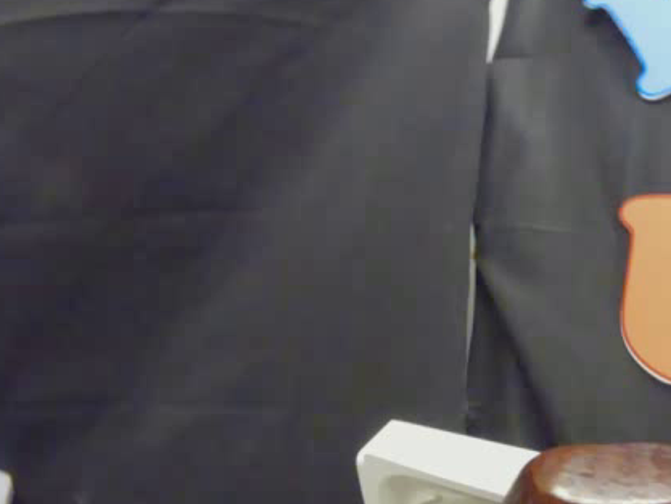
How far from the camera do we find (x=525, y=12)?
3.153 feet

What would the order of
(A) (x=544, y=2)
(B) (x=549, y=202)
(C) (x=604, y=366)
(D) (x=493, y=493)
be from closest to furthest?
1. (D) (x=493, y=493)
2. (C) (x=604, y=366)
3. (B) (x=549, y=202)
4. (A) (x=544, y=2)

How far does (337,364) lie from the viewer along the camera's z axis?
33.18 inches

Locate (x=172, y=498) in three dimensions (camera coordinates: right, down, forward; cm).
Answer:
(-38.7, 54.1, 95.6)

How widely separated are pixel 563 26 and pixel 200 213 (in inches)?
31.34

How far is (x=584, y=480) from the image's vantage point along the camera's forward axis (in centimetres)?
6.3

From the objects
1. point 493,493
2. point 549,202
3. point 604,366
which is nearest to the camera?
point 493,493

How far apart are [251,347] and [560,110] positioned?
2.383ft

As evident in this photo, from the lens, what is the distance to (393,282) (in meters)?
0.856

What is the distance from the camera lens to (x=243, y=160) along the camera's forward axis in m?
0.997

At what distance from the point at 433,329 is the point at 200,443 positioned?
54.2 centimetres

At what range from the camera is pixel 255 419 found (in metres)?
0.915

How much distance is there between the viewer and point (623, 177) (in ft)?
2.321

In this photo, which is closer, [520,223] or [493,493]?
[493,493]

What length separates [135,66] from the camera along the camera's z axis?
0.948 m

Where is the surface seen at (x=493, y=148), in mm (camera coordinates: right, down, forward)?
(277, -220, 920)

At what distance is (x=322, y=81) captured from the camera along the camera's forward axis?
3.134 feet

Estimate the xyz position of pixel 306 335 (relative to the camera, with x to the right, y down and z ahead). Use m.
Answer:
(-0.052, 0.156, 0.878)

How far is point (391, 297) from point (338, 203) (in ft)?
0.651

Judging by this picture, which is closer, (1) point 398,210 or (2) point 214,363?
(1) point 398,210

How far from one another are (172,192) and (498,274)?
0.641 metres

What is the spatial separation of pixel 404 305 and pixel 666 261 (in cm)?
42.7

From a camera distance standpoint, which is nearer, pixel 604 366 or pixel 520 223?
pixel 604 366
